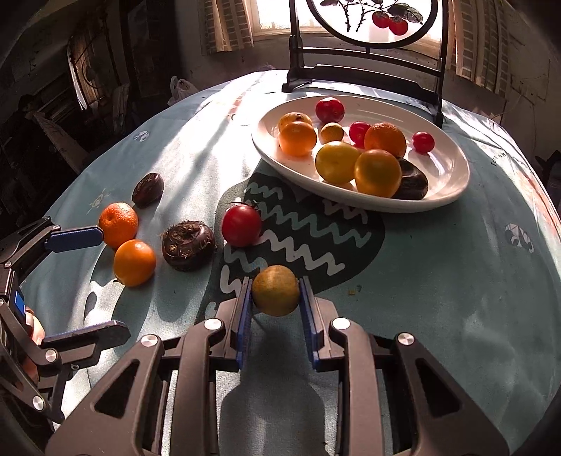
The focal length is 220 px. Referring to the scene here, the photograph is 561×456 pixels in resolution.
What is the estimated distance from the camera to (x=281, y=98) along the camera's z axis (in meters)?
0.37

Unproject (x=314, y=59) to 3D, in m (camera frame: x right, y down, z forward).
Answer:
(0.184, -0.857, 0.831)

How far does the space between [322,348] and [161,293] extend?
0.413 feet

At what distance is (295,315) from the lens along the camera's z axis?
0.13 m

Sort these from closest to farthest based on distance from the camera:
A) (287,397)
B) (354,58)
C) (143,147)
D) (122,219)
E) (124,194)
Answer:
(287,397) → (122,219) → (124,194) → (143,147) → (354,58)

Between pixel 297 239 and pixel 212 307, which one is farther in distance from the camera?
pixel 297 239

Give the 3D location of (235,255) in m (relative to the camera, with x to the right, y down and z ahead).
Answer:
(-0.032, 0.020, 0.159)

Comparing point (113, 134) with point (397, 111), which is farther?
point (113, 134)

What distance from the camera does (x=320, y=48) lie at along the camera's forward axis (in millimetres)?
359

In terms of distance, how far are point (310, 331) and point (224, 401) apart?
7.3 centimetres

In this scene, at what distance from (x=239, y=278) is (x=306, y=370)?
0.08 m

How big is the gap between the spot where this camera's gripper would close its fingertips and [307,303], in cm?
3.5

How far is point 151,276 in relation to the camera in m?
0.15

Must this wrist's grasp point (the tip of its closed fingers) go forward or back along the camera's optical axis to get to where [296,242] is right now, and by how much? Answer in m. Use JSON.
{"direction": "forward", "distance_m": 0.033}

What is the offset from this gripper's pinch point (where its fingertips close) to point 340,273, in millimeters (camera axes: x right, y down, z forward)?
(42, -6, 12)

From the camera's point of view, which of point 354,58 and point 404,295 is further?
point 354,58

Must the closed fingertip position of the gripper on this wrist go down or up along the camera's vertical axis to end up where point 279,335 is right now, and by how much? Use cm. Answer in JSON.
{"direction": "down", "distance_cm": 2.8}

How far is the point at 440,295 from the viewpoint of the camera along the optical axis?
11.5 cm

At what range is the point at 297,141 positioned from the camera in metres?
0.20

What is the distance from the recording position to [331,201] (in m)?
0.18

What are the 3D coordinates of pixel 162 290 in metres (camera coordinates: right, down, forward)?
(-0.088, 0.047, 0.142)

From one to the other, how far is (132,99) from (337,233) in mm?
1987

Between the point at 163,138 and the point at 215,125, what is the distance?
95 millimetres

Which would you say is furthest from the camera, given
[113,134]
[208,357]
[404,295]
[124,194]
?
[113,134]

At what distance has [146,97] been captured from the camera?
121.8cm

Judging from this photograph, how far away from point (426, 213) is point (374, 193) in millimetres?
70

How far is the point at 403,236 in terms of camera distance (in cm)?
15.2
